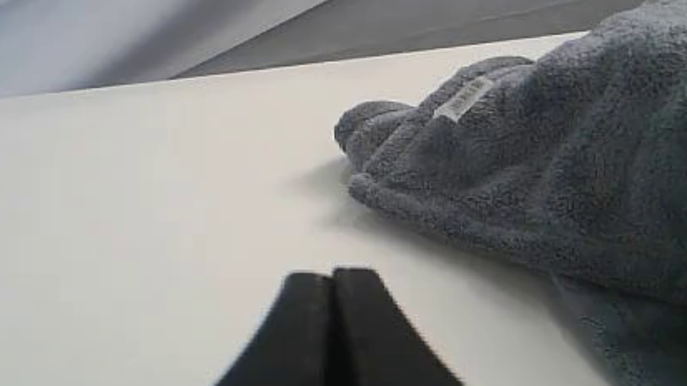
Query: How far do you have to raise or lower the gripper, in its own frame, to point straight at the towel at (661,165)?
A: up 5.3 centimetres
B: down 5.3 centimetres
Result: B: down 5.3 centimetres
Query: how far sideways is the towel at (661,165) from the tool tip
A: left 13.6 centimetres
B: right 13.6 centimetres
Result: B: right 13.6 centimetres
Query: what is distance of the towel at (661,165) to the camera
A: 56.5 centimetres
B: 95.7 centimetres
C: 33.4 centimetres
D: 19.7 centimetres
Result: C: 33.4 centimetres
